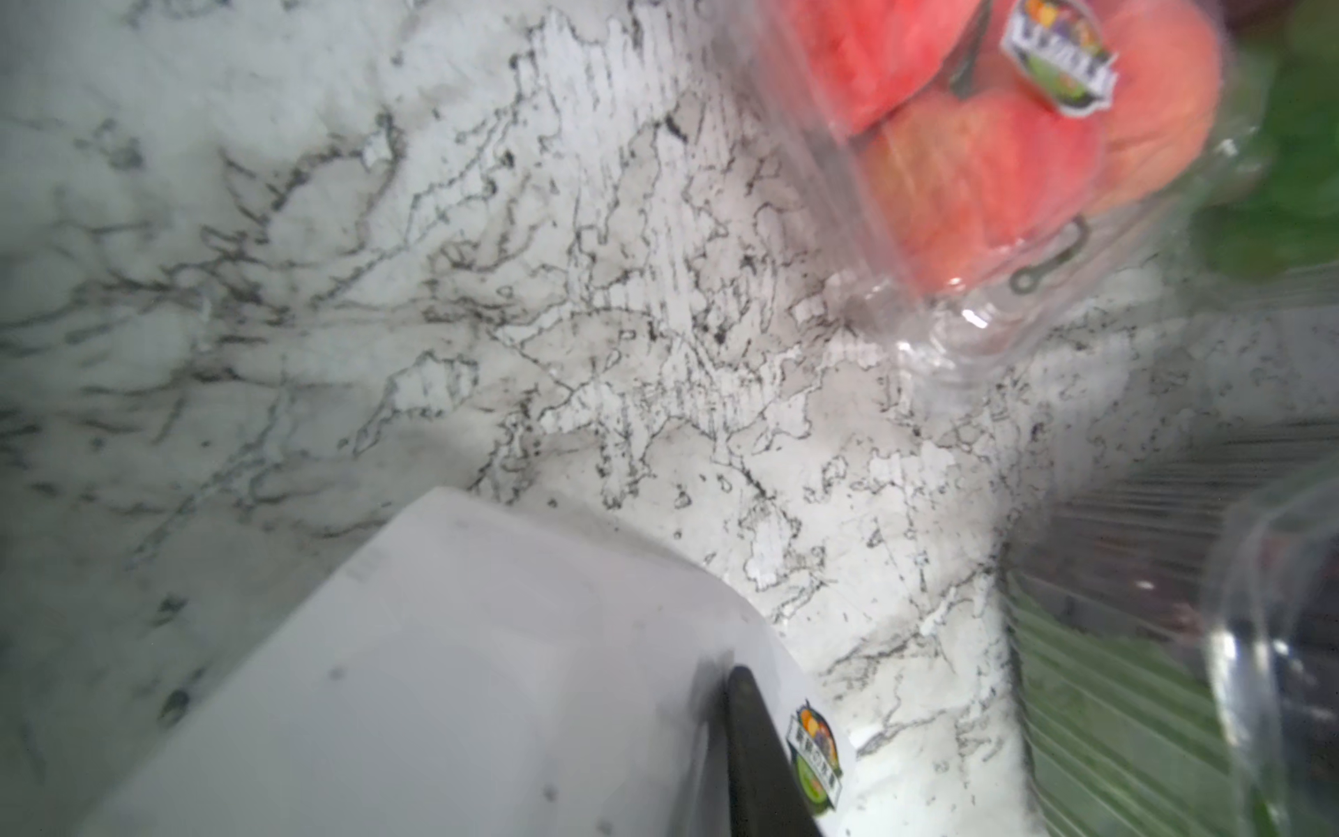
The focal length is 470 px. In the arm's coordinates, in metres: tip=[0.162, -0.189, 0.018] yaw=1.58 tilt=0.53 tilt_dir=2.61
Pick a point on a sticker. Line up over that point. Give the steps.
Sticker: at (1053, 44)
Spot straight below the gripper: (671, 663)
Error right in the picture ≈ 0.055 m
Error up in the picture ≈ 0.110 m
Picture right, in the arm's axes = (cos(yaw), sin(yaw)) = (cos(1.58), sin(1.58)) = (-0.009, 1.000)
Picture up, in the arm's axes = (-sin(yaw), cos(yaw)) = (-1.000, -0.009)
Move = error right × picture right + error up × picture up = 0.055 × (-0.009, 1.000) + 0.110 × (-1.000, -0.009) = (-0.110, 0.054) m
New position = tip + move = (0.162, -0.189) + (-0.110, 0.054) = (0.052, -0.135) m
Distance to move = √((-0.110)² + 0.054²) = 0.123 m
Lined up already (within 0.02 m)? 0.123 ≥ 0.02, so no
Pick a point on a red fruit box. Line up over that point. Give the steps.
Red fruit box: at (997, 134)
Spot straight below the gripper: (671, 663)
Error right in the picture ≈ 0.047 m
Error up in the picture ≈ 0.097 m
Picture right, in the arm's axes = (cos(yaw), sin(yaw)) = (cos(1.58), sin(1.58)) = (-0.009, 1.000)
Picture up, in the arm's axes = (-sin(yaw), cos(yaw)) = (-1.000, -0.009)
Move = error right × picture right + error up × picture up = 0.047 × (-0.009, 1.000) + 0.097 × (-1.000, -0.009) = (-0.097, 0.046) m
New position = tip + move = (0.162, -0.189) + (-0.097, 0.046) = (0.065, -0.143) m
Distance to move = √((-0.097)² + 0.046²) = 0.107 m
Lined up already (within 0.02 m)? 0.107 ≥ 0.02, so no
